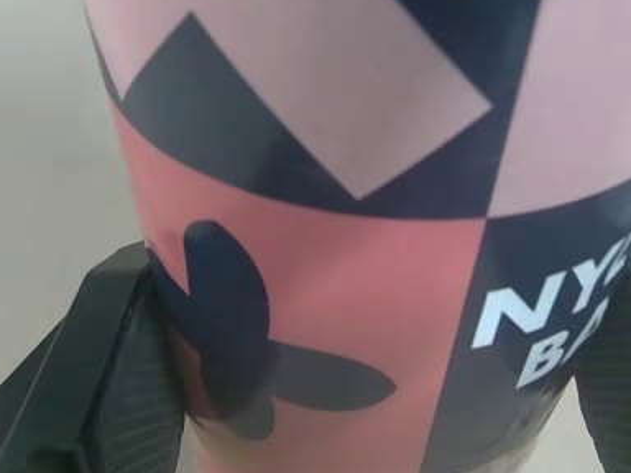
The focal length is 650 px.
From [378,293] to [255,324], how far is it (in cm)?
1.2

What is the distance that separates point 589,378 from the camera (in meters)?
0.080

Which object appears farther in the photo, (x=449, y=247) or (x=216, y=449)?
(x=216, y=449)

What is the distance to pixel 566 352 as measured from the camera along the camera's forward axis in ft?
0.215

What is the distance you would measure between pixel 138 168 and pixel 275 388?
0.082ft

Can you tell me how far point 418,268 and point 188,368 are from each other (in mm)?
32

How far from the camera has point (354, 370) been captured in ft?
0.199

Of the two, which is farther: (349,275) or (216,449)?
(216,449)

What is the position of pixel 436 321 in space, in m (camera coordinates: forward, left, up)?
(0.057, -0.011, -0.007)

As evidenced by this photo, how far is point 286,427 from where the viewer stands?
0.067 m

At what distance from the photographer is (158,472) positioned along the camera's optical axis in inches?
2.84

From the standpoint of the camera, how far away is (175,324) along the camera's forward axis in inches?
2.73

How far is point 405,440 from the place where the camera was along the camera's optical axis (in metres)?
0.067

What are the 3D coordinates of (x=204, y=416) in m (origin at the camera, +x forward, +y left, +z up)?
(0.076, 0.013, -0.021)

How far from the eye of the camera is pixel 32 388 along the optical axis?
2.43 inches
